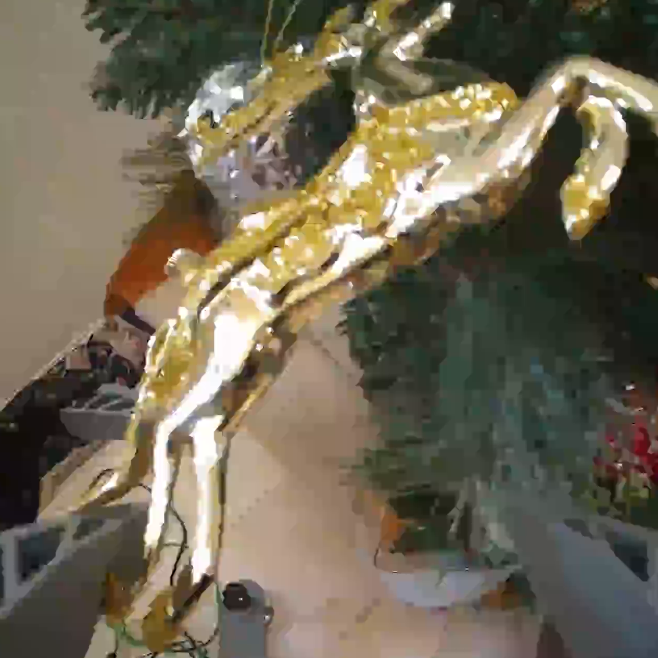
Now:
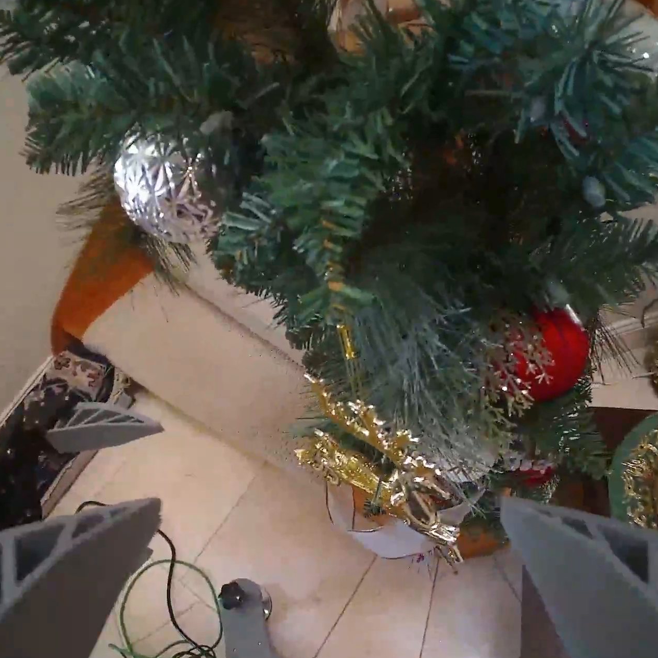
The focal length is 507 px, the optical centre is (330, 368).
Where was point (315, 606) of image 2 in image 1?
[318, 625]
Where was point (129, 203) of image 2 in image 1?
[199, 157]
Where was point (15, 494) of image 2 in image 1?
[11, 476]
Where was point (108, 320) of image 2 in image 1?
[163, 292]
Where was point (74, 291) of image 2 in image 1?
[135, 256]
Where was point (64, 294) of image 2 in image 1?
[125, 258]
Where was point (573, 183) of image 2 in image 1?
out of view
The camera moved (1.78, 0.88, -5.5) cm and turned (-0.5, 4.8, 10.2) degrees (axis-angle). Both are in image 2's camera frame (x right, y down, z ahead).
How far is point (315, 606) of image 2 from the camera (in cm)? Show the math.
Match in image 1: (318, 625)
Lens distortion: too large to triangulate
Depth ≈ 119.9 cm
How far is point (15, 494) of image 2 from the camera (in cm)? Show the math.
Match in image 1: (11, 476)
Lens distortion: too large to triangulate
Depth ≈ 29.4 cm
